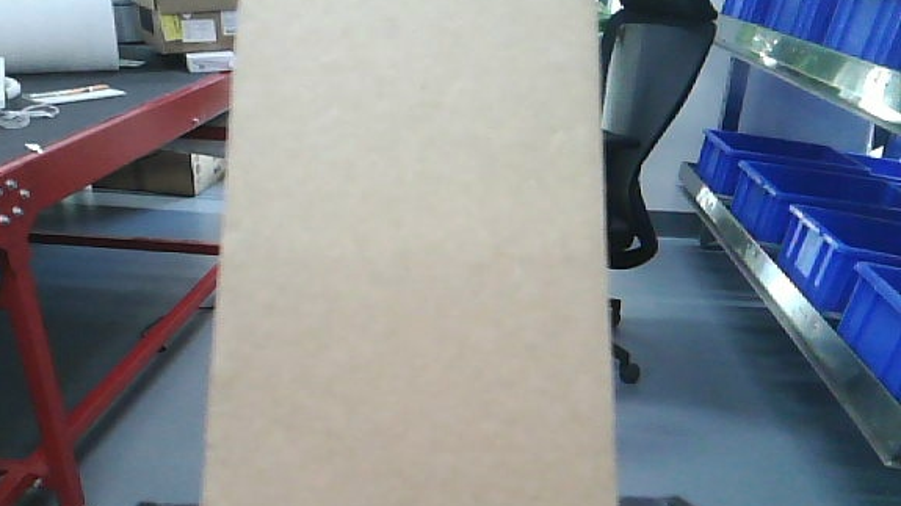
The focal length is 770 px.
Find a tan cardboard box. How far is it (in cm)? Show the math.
Pixel: (408, 365)
Edges: (212, 365), (610, 365)
Size in pixels = 610 - 212 = 398 px
Real size ≈ 4.3 cm
Depth = focal length × real size / size in pixels = 770 × 4.3 / 398 = 8.3 cm
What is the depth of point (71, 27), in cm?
218.4
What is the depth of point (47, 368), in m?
1.524
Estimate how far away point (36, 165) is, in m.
1.269
